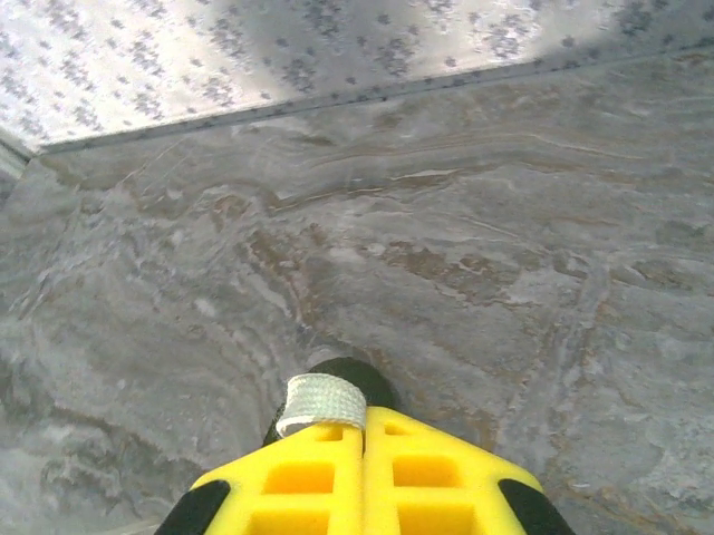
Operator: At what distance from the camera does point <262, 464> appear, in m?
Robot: Approximately 0.070 m
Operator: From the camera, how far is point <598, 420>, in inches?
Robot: Approximately 11.6 in
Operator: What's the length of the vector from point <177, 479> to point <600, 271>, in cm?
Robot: Approximately 39.1 cm
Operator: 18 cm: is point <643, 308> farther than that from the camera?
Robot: Yes
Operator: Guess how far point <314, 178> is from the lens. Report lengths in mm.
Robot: Approximately 479 mm
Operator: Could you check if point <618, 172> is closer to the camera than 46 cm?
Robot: Yes
